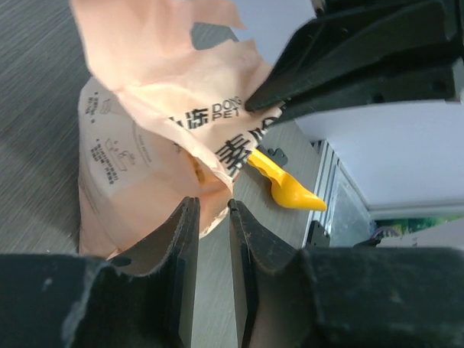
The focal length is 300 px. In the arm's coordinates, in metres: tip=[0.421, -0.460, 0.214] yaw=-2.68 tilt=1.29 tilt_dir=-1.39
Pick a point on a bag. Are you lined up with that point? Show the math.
Bag: at (152, 101)
Spot straight below the gripper: (108, 222)
Offset right in the picture ≈ -0.020 m (as if seen from straight overhead; perspective puts the point's pixel right of the landing spot)
Offset up in the picture ≈ 0.061 m
Picture right, in the arm's axes = (cos(yaw), sin(yaw)) = (cos(-2.68), sin(-2.68)) = (-0.895, -0.445)
Picture up, in the arm's axes = (-sin(yaw), cos(yaw)) = (0.445, -0.895)
Move = offset right × picture right + offset up × picture up = -0.020 × (-0.895, -0.445) + 0.061 × (0.445, -0.895) = (0.045, -0.046) m
Goal = tip + move = (0.421, -0.460) + (0.045, -0.046) = (0.466, -0.506) m
Distance to move = √(0.045² + (-0.046)²) = 0.064 m
Lined up (within 0.02 m)? 0.064 ≥ 0.02, so no
